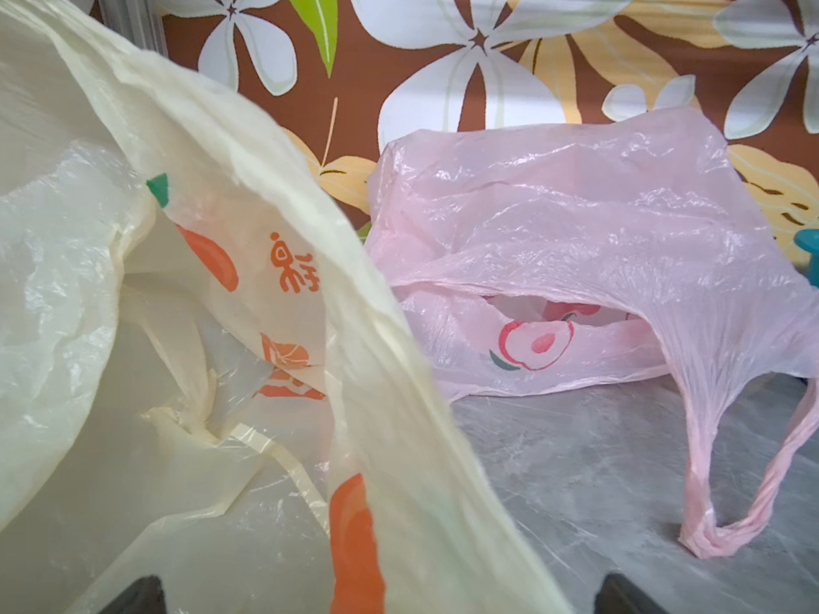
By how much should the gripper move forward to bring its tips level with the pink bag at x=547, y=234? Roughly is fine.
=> 11in
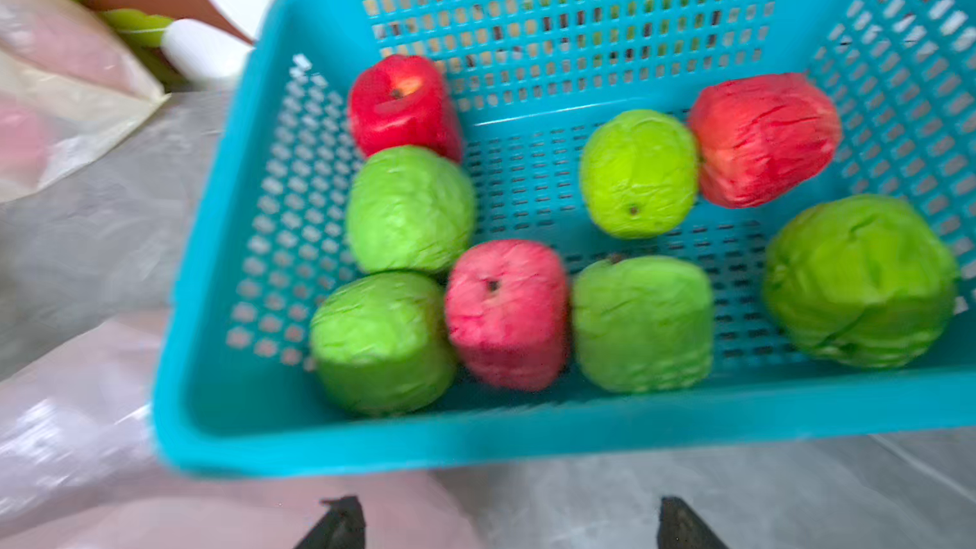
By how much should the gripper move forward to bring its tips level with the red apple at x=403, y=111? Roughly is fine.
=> 8in
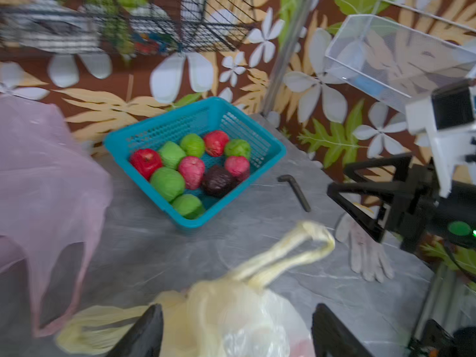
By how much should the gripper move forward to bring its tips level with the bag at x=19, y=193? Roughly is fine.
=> 9in
